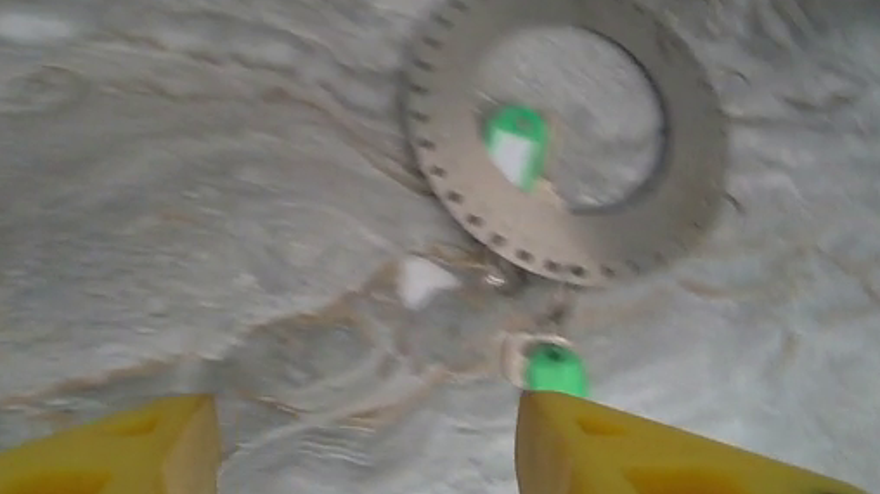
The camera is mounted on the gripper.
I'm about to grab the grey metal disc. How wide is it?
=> approximately 143 millimeters
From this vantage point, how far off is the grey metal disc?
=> approximately 269 millimeters
